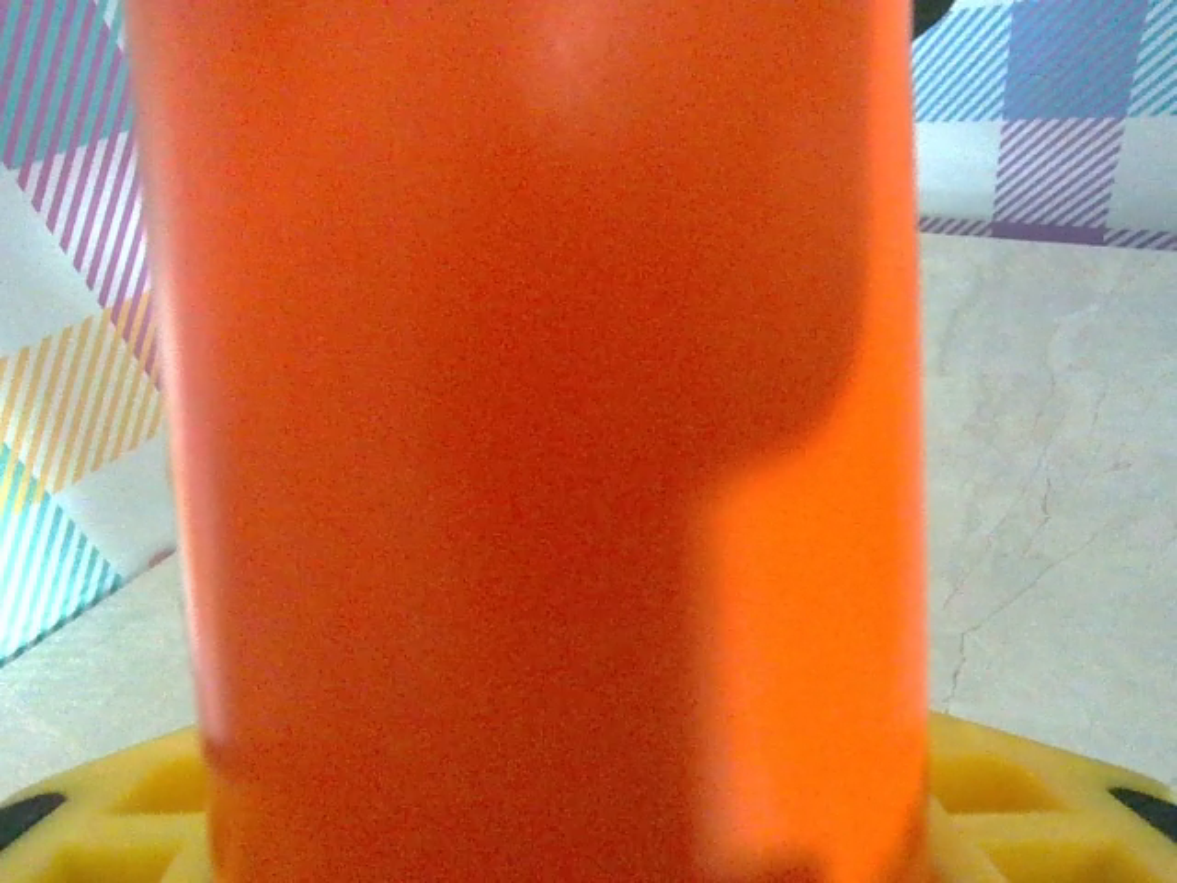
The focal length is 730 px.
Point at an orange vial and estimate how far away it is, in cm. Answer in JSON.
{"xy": [536, 444], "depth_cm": 4.6}
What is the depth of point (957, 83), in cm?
61.7
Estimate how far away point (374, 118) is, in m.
0.044
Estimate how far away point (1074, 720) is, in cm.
27.5
